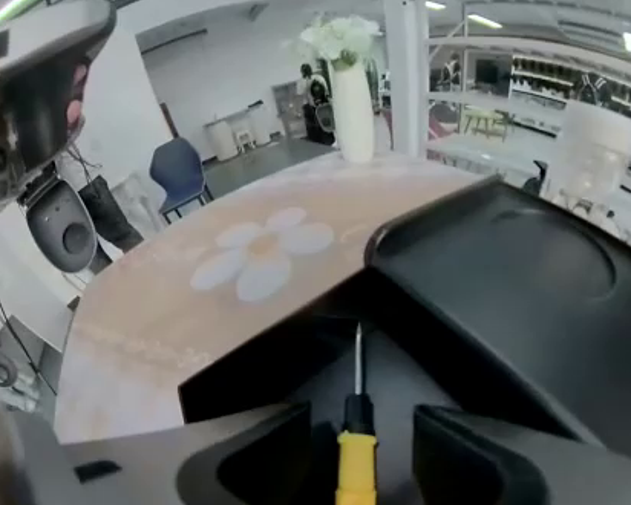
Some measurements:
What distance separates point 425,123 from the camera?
Looks like 6.0 feet.
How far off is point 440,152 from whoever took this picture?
About 5.9 feet.
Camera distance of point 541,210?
0.4 feet or so.
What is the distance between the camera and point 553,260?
Around 0.3 feet.
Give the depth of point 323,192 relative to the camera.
Somewhere near 1.3 feet.
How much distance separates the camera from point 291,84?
Depth: 14.6 feet.
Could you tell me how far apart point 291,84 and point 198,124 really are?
That's roughly 6.4 feet.
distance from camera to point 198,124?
Around 13.5 feet.
